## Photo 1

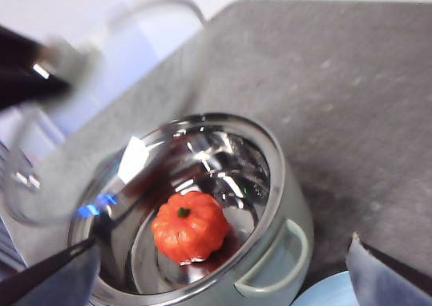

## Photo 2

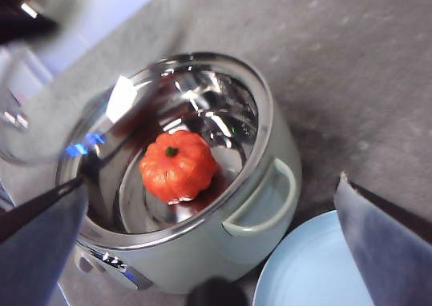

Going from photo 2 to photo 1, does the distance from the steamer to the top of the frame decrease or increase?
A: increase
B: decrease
A
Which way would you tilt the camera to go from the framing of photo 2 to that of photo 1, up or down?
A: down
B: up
B
